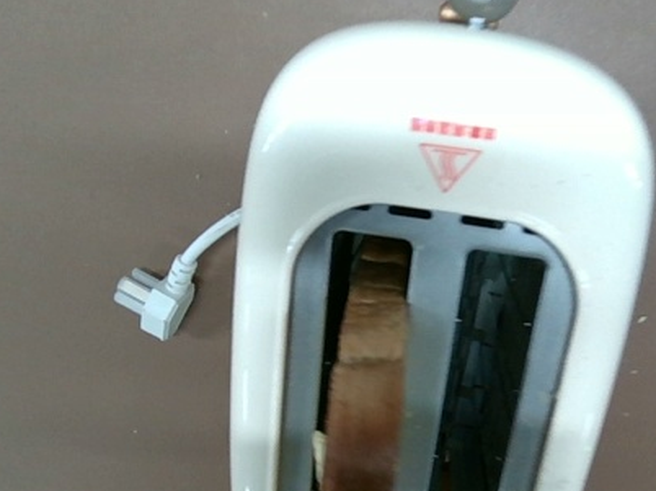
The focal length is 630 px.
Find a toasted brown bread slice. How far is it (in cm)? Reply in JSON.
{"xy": [359, 433], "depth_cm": 16.2}
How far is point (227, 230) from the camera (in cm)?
33.5
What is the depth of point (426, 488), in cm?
22.6
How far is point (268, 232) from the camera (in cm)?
19.1
